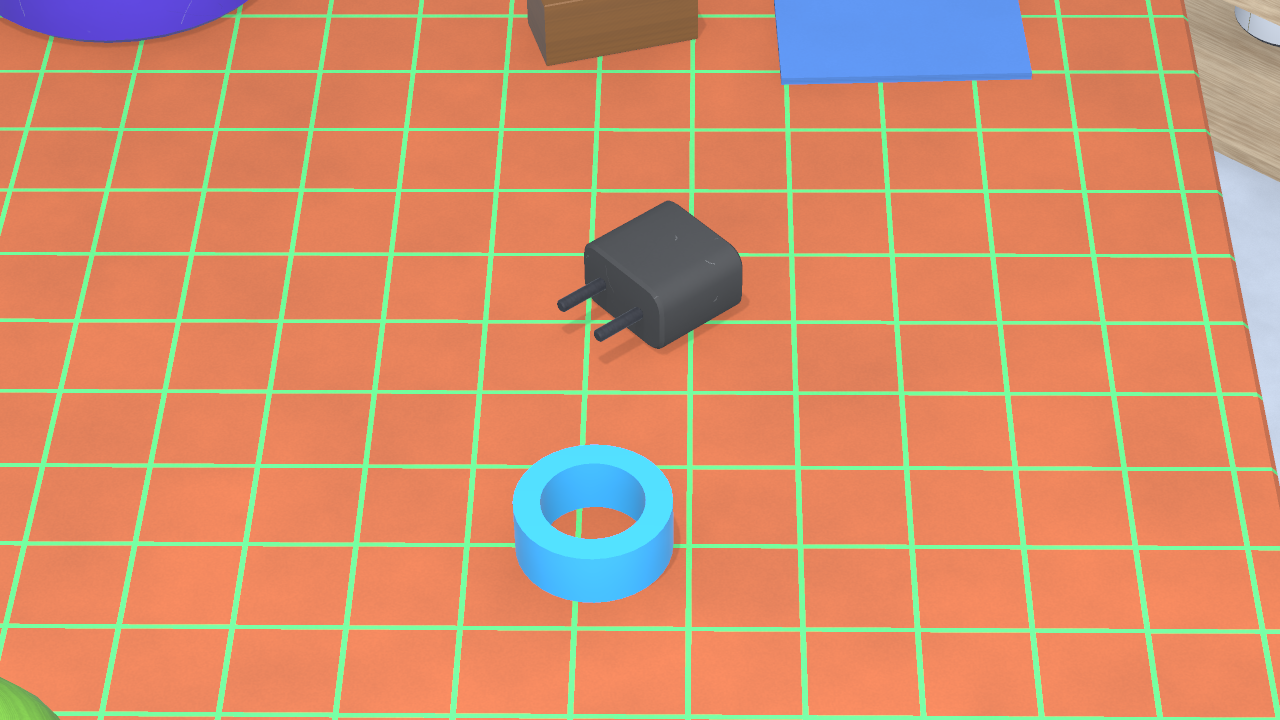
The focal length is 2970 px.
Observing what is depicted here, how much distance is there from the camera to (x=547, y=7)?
1.069 meters

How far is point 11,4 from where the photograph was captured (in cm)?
109.9

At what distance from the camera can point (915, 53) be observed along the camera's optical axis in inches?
42.73

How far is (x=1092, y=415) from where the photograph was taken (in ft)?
3.114

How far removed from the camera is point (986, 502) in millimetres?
921

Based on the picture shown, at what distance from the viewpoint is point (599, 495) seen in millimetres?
918

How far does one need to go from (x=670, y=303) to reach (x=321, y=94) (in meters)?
0.189

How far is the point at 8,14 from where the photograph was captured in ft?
3.621

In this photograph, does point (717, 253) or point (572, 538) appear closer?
point (572, 538)

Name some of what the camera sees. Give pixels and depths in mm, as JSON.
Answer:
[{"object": "plug", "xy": [659, 276], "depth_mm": 962}]

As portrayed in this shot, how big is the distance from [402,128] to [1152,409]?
0.290 metres

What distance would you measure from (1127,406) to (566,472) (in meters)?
0.185

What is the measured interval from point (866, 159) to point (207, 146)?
0.234m

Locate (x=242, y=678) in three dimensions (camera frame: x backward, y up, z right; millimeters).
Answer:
(-872, -94, -117)

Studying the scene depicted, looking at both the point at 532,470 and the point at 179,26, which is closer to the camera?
the point at 532,470

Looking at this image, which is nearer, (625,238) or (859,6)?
(625,238)

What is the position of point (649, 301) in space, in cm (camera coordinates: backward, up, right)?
(-96.1, 1.9, 0.3)

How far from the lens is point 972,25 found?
43.20 inches
